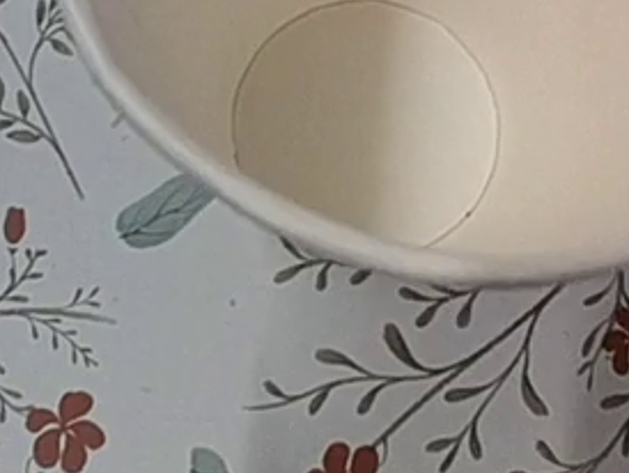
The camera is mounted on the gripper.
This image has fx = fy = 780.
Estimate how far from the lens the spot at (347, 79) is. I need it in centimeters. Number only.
17.9
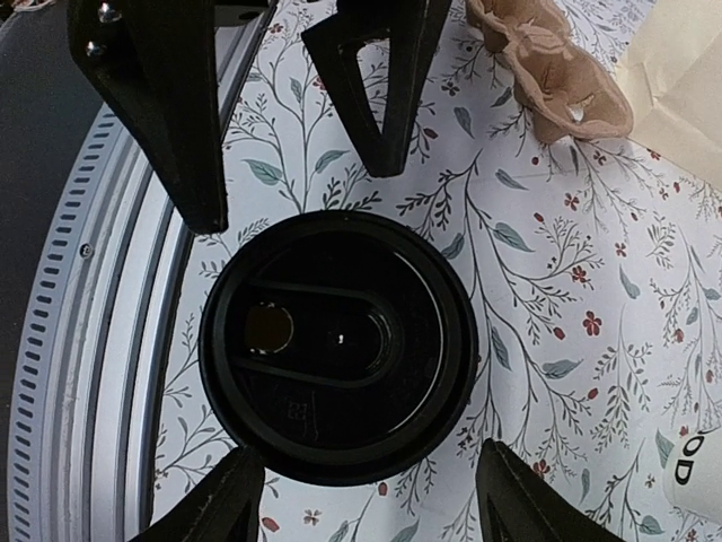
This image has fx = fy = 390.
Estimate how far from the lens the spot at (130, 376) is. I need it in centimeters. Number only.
21.1
